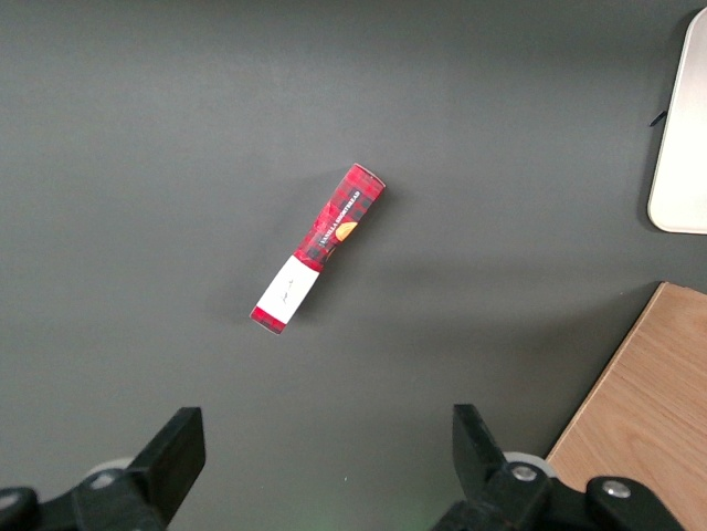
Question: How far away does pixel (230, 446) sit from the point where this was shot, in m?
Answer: 0.626

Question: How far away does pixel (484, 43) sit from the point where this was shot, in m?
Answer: 0.493

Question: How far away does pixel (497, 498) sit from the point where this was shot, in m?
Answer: 0.089

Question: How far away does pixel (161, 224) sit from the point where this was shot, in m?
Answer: 0.544

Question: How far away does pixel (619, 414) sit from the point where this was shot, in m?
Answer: 0.544

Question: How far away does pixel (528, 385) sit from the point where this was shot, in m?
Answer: 0.612

